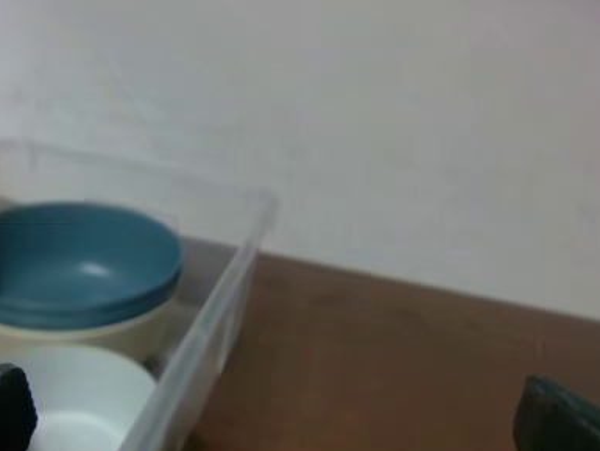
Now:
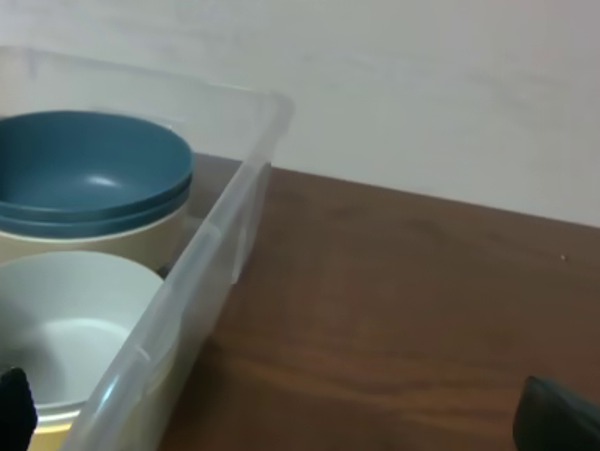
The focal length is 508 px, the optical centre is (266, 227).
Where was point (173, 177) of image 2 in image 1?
[164, 270]
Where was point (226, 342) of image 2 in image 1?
[210, 436]
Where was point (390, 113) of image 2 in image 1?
[371, 203]
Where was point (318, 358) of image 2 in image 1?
out of view
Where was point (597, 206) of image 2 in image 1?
[570, 293]
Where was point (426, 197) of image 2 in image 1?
[407, 283]
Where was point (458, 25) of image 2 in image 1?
[432, 126]
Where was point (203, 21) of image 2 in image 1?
[195, 117]
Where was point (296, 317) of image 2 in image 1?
[281, 409]
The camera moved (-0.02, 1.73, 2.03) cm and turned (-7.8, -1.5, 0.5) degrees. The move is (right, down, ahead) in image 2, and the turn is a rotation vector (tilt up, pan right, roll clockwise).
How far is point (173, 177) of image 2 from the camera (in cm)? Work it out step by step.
Match in image 1: (164, 270)
Lens distortion: small
With the camera's turn undone = (164, 270) rotated by (7.8, 1.5, -0.5) degrees = (178, 201)
Parallax in y = 201 - 177 = 24 px
Pixels from centre = 201 - 227 = -26 px
Depth = (focal length * move down - pixels from centre * move ahead) / parallax = (508 * 1.73 - (-26) * 2.03) / 24 = (878.84 - (-52.78)) / 24 = 931.62 / 24 = 38.8 cm
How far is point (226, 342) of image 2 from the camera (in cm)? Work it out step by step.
Match in image 1: (210, 436)
Lens distortion: small
With the camera's turn undone = (210, 436) rotated by (7.8, 1.5, -0.5) degrees = (227, 359)
Parallax in y = 359 - 342 = 17 px
Pixels from centre = 359 - 227 = 132 px
Depth = (focal length * move down - pixels from centre * move ahead) / parallax = (508 * 1.73 - 132 * 2.03) / 17 = (878.84 - 267.96) / 17 = 610.88 / 17 = 35.9 cm
